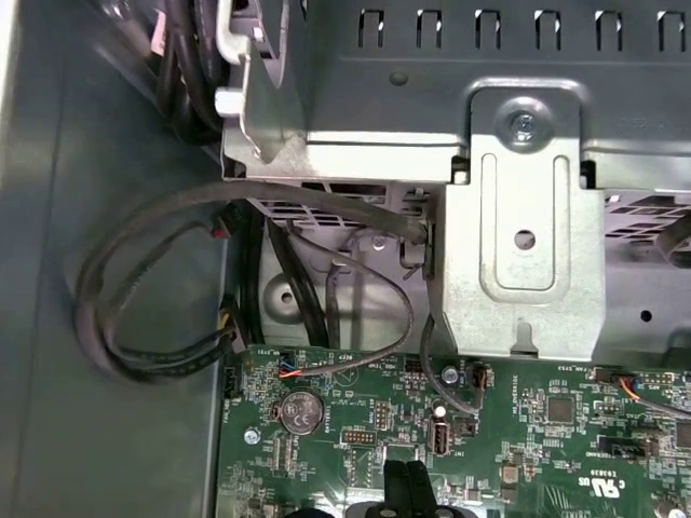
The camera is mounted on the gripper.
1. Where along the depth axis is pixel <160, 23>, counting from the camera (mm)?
131 millimeters.
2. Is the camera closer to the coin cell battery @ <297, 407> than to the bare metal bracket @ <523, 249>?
no
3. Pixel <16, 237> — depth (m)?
Somewhere near 0.09 meters.
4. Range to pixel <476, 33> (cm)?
I'd estimate 14 centimeters.
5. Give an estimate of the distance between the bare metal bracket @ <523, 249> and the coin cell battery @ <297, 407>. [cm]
The distance is about 13 centimeters.
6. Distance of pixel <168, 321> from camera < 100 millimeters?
no
